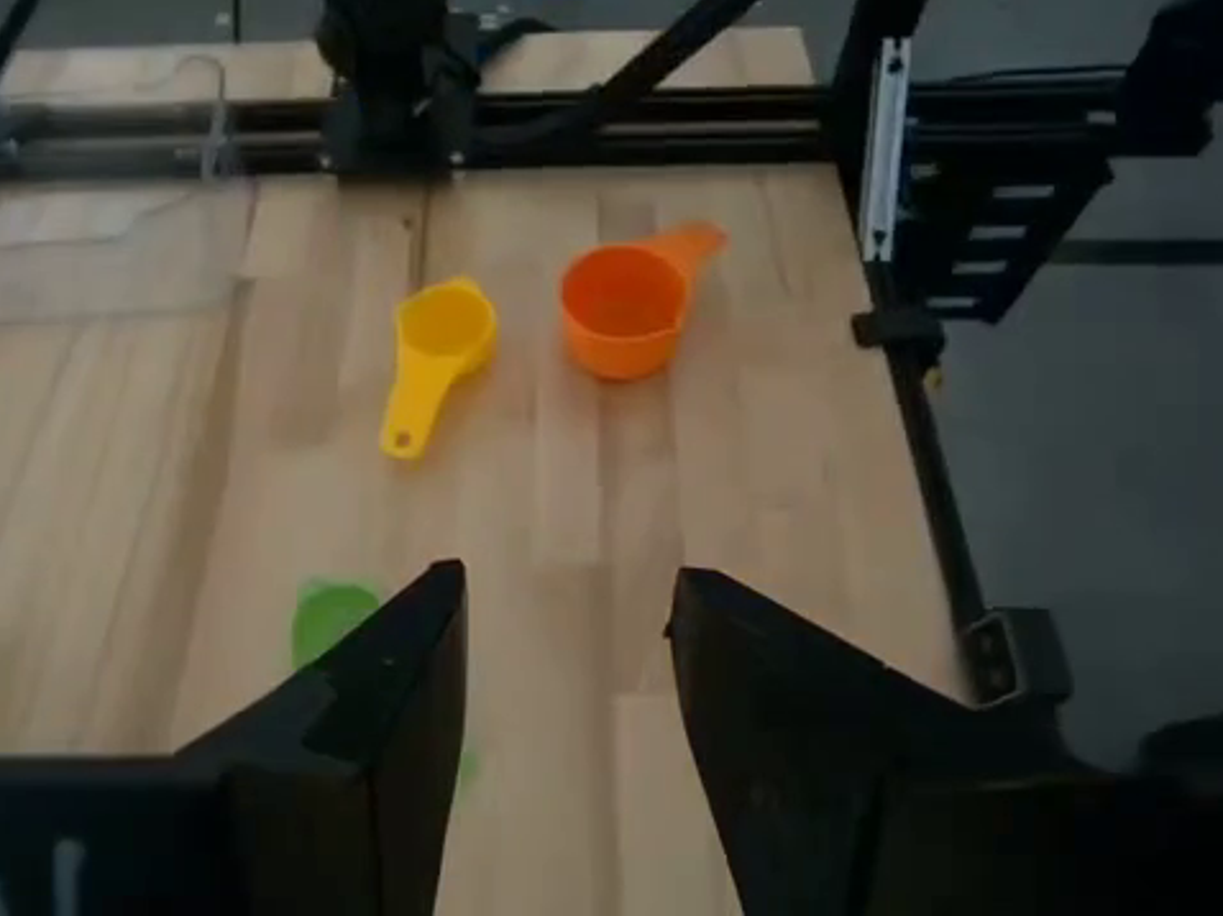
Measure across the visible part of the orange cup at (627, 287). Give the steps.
Actual span ~ 8.4 cm
Edges: (573, 262), (685, 314)
Apparent span = sqrt((685 - 573)**2 + (314 - 262)**2) = 123 px
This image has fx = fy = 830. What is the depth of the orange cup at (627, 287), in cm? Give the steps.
Distance = focal length * actual span / apparent span = 830 * 8.4 / 123 = 56.7 cm
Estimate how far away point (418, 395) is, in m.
0.544
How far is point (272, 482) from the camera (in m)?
0.549
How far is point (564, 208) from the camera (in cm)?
67.1
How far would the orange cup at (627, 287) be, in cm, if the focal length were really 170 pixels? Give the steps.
Distance = focal length * actual span / apparent span = 170 * 8.4 / 123 = 11.6 cm
